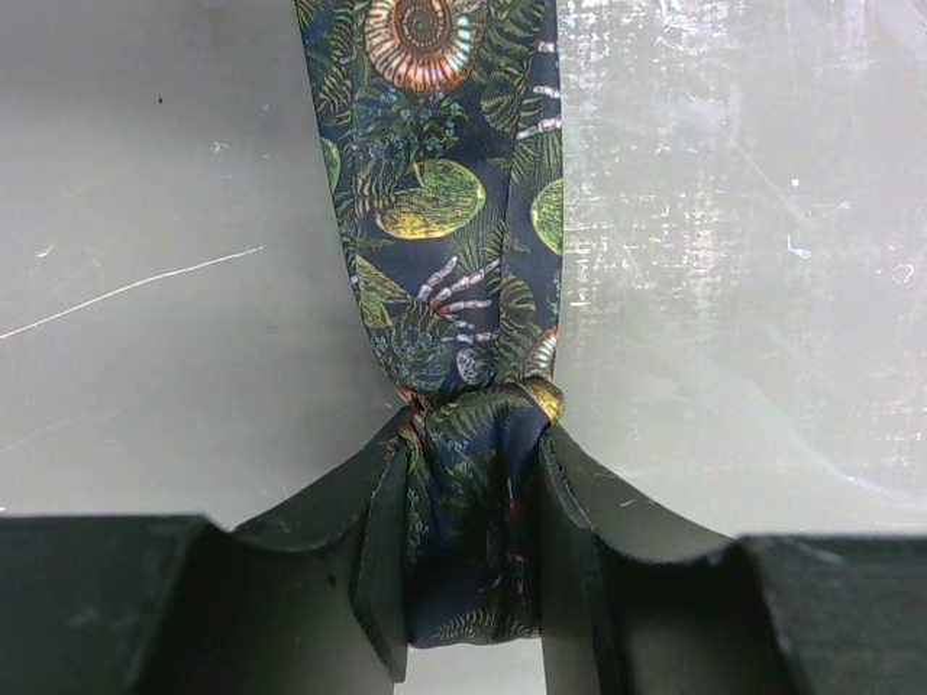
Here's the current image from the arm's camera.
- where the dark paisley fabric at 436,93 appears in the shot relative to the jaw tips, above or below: above
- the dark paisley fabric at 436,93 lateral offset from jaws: left 0.009 metres
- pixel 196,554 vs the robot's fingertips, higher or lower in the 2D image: lower
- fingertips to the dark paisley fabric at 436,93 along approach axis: 0.041 metres
